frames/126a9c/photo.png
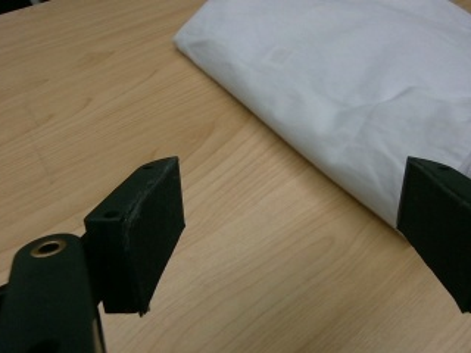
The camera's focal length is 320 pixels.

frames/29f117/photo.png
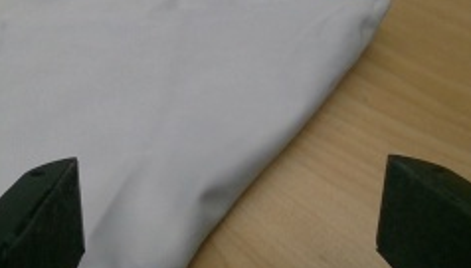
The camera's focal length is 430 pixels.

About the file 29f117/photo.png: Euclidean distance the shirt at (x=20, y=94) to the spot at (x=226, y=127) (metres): 0.093
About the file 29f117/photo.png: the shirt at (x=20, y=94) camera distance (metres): 0.184
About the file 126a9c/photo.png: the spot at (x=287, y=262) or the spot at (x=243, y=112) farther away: spot at (x=243, y=112)
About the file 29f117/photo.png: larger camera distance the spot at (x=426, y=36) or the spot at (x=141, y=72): spot at (x=426, y=36)
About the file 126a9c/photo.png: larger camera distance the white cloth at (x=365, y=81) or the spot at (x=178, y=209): white cloth at (x=365, y=81)
